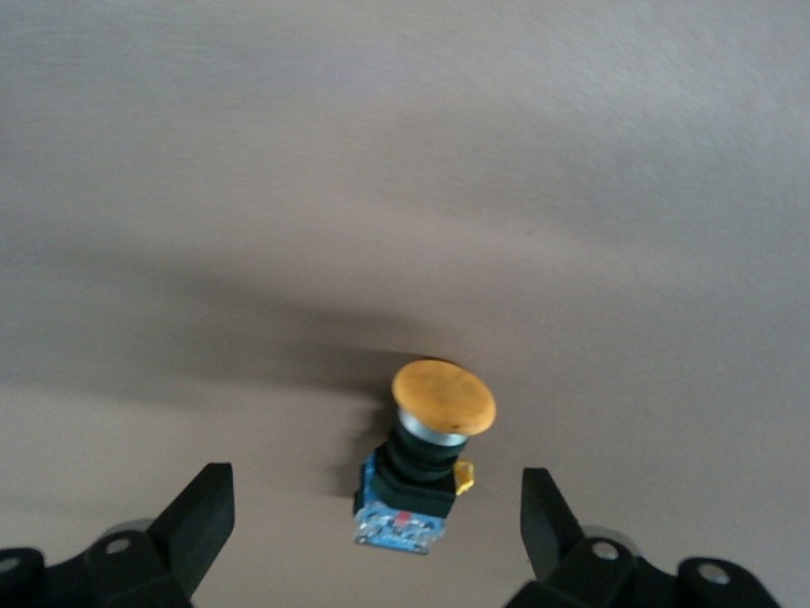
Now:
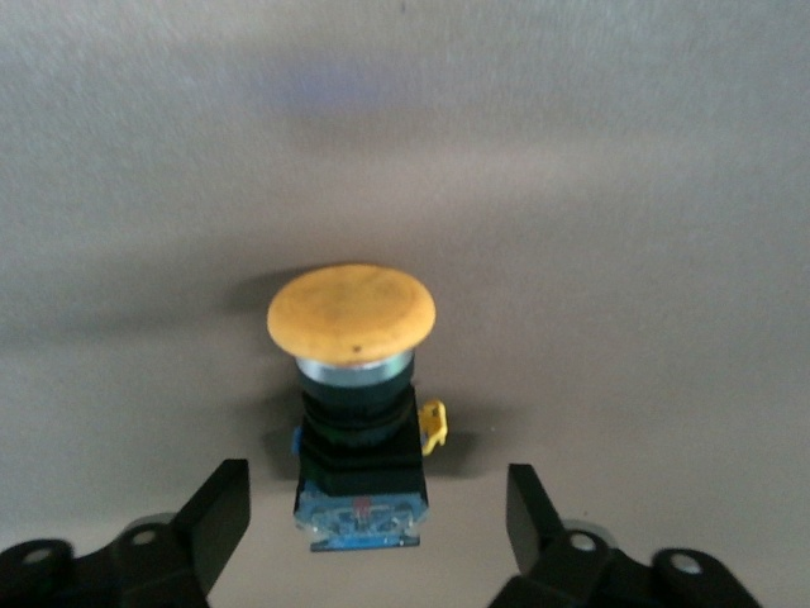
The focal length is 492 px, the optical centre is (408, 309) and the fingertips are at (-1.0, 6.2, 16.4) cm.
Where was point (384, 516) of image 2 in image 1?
[414, 528]
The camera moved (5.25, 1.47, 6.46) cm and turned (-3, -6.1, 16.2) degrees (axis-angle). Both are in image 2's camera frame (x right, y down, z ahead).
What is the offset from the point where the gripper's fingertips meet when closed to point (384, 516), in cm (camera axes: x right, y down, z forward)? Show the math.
Same point in image 1: (414, 528)
Lens distortion: small
With the camera's turn undone = (414, 528) rotated by (3, 6.1, -16.2) degrees = (522, 483)
Parallax in x = 522 - 384 = 138 px
Pixels from centre = 522 - 408 = 114 px
Depth = (focal length × move right - pixels from centre × move ahead) / parallax = (492 × 5.25 - 114 × 6.46) / 138 = (2583 - 736.44) / 138 = 1846.56 / 138 = 13.4 cm
Right of the camera = (x - centre x) × depth / focal length = (384 - 408) × 13.4 / 492 = -0.7 cm
Down from the camera = (y - centre y) × depth / focal length = (516 - 309) × 13.4 / 492 = 5.6 cm
From the fingertips = (right, down, depth) - fingertips = (-0.7, 5.6, 13.4) - (-1.0, 6.2, 16.4) = (0.3, -0.6, -3.0) cm
Between the fingers? maybe
